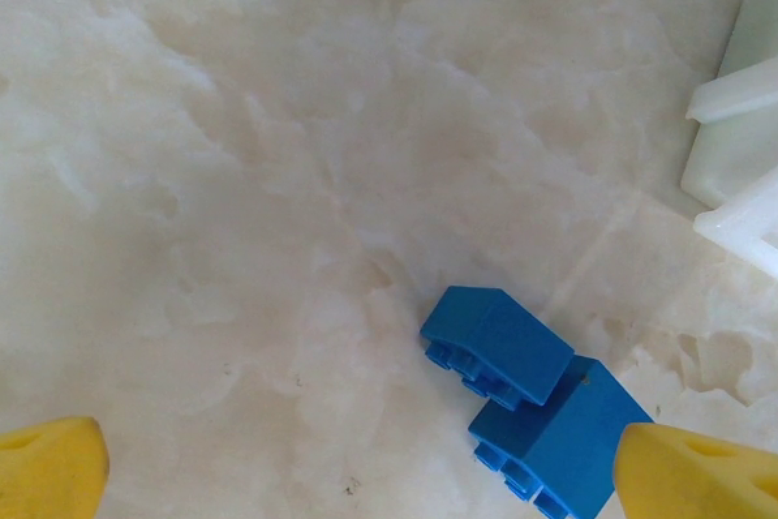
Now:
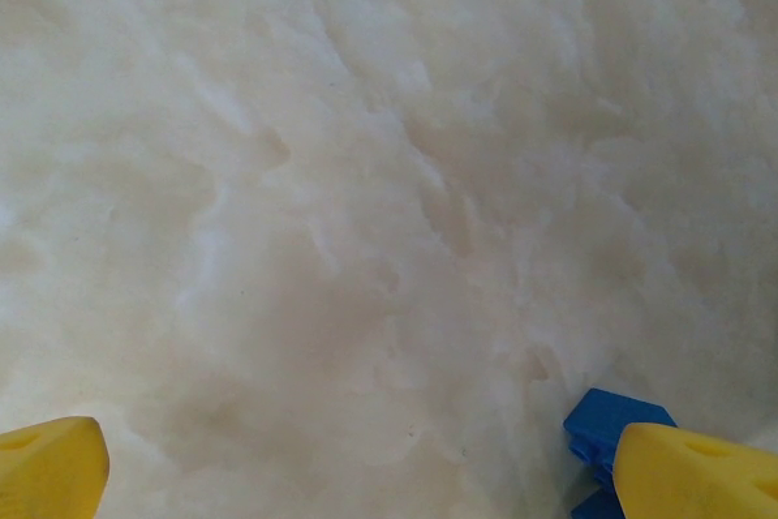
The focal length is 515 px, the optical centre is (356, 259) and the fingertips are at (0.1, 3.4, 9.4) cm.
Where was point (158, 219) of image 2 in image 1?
out of view
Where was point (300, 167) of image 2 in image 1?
[24, 96]
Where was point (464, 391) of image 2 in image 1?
[286, 315]
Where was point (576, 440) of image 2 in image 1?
[437, 347]
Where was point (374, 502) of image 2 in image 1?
[196, 453]
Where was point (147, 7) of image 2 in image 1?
out of view
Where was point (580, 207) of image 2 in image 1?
[399, 84]
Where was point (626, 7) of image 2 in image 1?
out of view
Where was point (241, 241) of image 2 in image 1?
out of view
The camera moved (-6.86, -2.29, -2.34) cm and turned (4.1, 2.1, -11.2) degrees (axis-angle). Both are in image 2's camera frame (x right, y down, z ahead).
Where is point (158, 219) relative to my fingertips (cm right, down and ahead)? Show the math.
Match in image 1: out of view, so can't triangulate
Depth by eye ≈ 14.8 cm
Right of the camera = (x - centre x) × depth / focal length = (158 - 356) × 14.8 / 515 = -5.7 cm
Down from the camera = (y - centre y) × depth / focal length = (219 - 259) × 14.8 / 515 = -1.1 cm
From the fingertips = (right, down, depth) - fingertips = (-5.7, -1.1, 14.8) - (0.1, 3.4, 9.4) = (-5.8, -4.5, 5.4) cm
Between the fingers? no
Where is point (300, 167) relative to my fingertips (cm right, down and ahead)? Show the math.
Match in image 1: (24, 96)
Lens distortion: small
Without the rotation = (24, 96) rotated by (-4.1, -2.1, 11.2) degrees = (40, 70)
Shift in x = 40 - 300 = -260 px
Pixels from centre = 40 - 356 = -316 px
Depth = (focal length × move right - pixels from centre × move ahead) / shift = (515 × (-6.86) - (-316) × (-2.34)) / (-260) = (-3532.9 - 739.44) / (-260) = -4272.34 / (-260) = 16.4 cm
Right of the camera = (x - centre x) × depth / focal length = (300 - 356) × 16.4 / 515 = -1.8 cm
Down from the camera = (y - centre y) × depth / focal length = (167 - 259) × 16.4 / 515 = -2.9 cm
From the fingertips = (right, down, depth) - fingertips = (-1.8, -2.9, 16.4) - (0.1, 3.4, 9.4) = (-1.9, -6.3, 7.0) cm
Between the fingers? no
